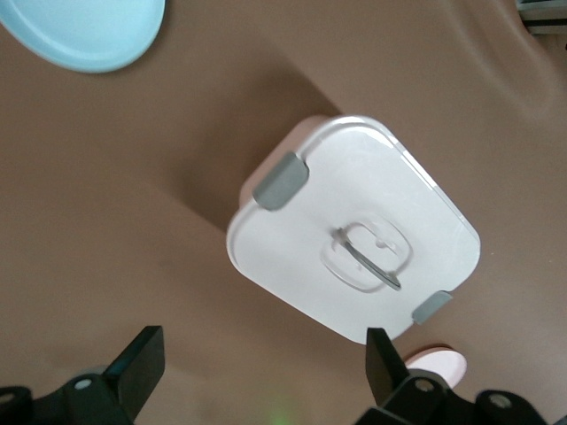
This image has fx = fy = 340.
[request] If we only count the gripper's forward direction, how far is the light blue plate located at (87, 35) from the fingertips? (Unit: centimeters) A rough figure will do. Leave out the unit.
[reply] 25
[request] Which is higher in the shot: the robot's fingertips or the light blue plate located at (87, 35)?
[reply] The light blue plate located at (87, 35)
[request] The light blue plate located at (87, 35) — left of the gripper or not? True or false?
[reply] True
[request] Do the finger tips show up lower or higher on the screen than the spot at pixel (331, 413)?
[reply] Higher
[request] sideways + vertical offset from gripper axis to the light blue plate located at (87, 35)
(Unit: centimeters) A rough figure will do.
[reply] left 22 and up 25
